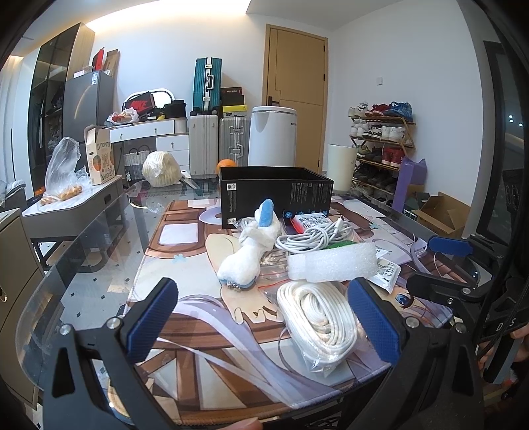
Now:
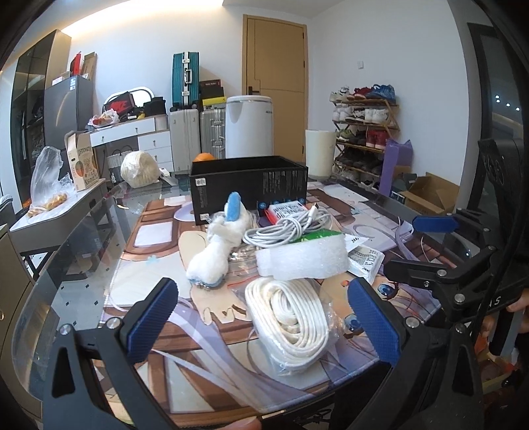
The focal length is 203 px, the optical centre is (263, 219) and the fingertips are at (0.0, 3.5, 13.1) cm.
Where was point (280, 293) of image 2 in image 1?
[310, 296]
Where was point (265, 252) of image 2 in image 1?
[298, 257]
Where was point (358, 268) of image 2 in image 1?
[379, 278]
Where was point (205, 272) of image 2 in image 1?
[239, 273]
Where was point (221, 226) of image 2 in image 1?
[256, 230]
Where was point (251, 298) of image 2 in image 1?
[283, 300]
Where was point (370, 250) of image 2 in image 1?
[388, 262]
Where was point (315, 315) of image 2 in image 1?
[344, 316]
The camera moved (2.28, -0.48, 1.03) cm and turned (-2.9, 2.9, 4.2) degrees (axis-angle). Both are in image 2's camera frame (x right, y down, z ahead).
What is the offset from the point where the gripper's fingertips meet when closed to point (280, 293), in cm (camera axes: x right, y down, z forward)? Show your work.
In image 1: (310, 296)
Lens distortion: too large to triangulate
Estimated depth ≈ 15.1 cm
Right of the camera ≈ 1.3 cm
Down from the camera ≈ 5.7 cm
Offset = (right, down, depth) - fingertips = (1.3, 5.7, 15.1) - (0.0, 3.5, 13.1) = (1.3, 2.2, 2.0) cm
If I closed now, would that point be between the fingertips? no
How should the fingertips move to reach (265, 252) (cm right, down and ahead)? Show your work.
In image 1: (298, 257)
Lens distortion: small
Without the rotation = (298, 257) rotated by (2.9, -2.9, -4.2) degrees = (290, 244)
Disparity in x = 290 - 265 = 25 px
Pixels from centre = 290 - 263 = 27 px
Depth = (focal length × move right - pixels from centre × move ahead) / disparity = (203 × 2.28 - 27 × 1.03) / 25 = (462.84 - 27.81) / 25 = 435.03 / 25 = 17.4 cm
Right of the camera = (x - centre x) × depth / focal length = (265 - 263) × 17.4 / 203 = 0.2 cm
Down from the camera = (y - centre y) × depth / focal length = (252 - 219) × 17.4 / 203 = 2.8 cm
Offset = (right, down, depth) - fingertips = (0.2, 2.8, 17.4) - (0.0, 3.5, 13.1) = (0.2, -0.7, 4.3) cm
If I closed now, would that point be between the fingertips? no
